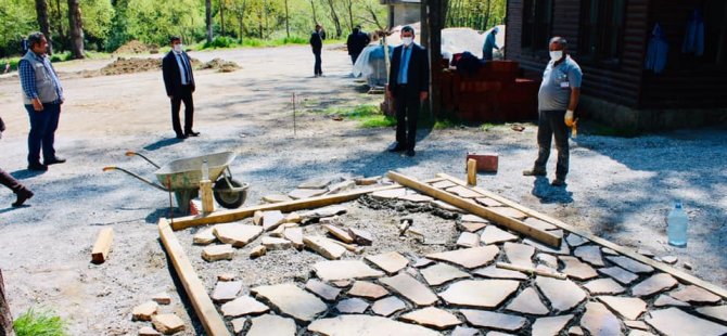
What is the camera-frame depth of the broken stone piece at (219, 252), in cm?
559.8
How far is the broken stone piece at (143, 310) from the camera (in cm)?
460.9
